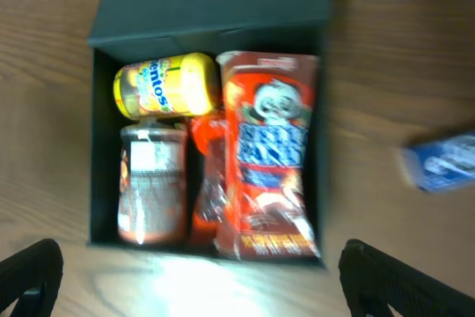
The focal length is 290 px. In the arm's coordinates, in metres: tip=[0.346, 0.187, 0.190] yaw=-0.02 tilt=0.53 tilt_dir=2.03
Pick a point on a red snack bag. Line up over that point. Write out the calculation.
Red snack bag: at (266, 228)
Spot straight below the gripper: (241, 213)
Offset right in the picture ≈ 0.017 m
Offset up in the picture ≈ -0.010 m
Picture right, in the arm's axes = (cos(yaw), sin(yaw)) = (cos(-0.02), sin(-0.02)) = (1.000, -0.020)
Picture up, in the arm's axes = (-sin(yaw), cos(yaw)) = (0.020, 1.000)
Move = offset right * picture right + offset up * picture up = 0.017 * (1.000, -0.020) + (-0.010) * (0.020, 1.000) = (0.017, -0.010) m
Target = tip + move = (0.346, 0.187) + (0.017, -0.010) = (0.363, 0.177) m
Distance to move = sqrt(0.017^2 + (-0.010)^2) = 0.01972 m
Lined up already (within 0.02 m)? 0.01972 < 0.02, so yes
